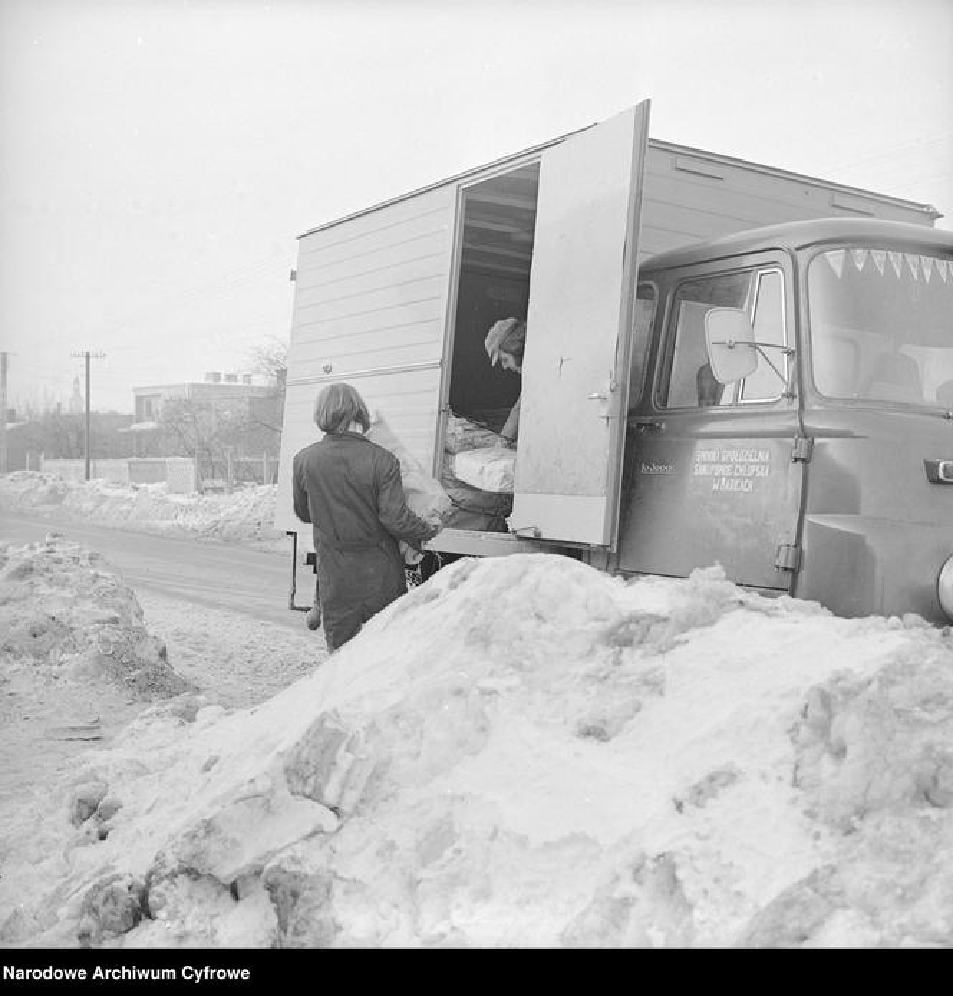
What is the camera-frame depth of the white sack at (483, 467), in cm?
716.0
